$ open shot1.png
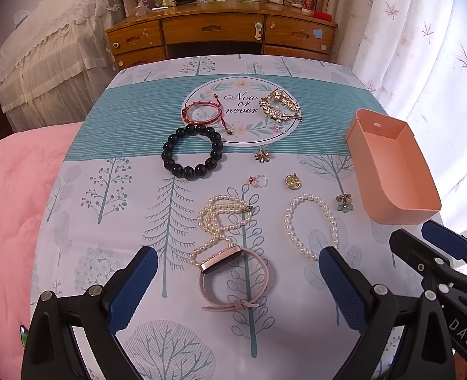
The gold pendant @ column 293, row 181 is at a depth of 23.8 cm.
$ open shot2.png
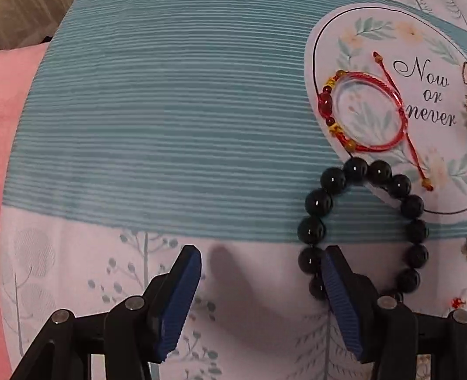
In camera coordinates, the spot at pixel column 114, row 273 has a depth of 14.2 cm.
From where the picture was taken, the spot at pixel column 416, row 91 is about 16.0 cm away.
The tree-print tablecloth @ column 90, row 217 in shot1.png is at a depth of 21.9 cm.
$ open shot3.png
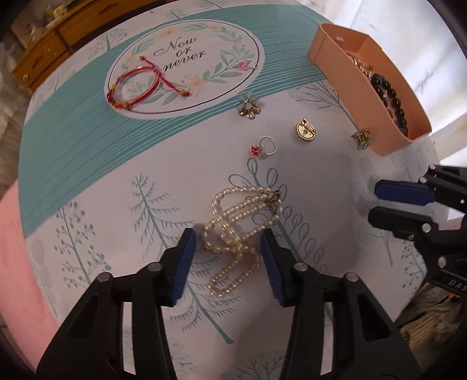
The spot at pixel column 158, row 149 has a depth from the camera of 14.2 cm.
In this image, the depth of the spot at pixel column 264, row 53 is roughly 17.1 cm.
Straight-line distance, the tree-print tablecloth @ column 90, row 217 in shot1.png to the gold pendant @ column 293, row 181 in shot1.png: 26.9 cm.
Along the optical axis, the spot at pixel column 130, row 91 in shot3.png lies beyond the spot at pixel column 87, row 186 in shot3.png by 2.3 cm.
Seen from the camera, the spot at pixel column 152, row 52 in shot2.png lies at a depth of 17.3 cm.
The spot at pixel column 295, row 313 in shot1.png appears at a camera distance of 16.6 cm.
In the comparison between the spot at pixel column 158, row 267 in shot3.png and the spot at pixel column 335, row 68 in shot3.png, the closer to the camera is the spot at pixel column 158, row 267 in shot3.png.
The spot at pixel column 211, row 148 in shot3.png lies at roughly 14.2 cm from the camera.
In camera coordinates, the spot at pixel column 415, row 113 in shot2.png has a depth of 15.6 cm.
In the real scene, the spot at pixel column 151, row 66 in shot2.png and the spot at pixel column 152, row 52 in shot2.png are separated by 1.3 cm, point to point.
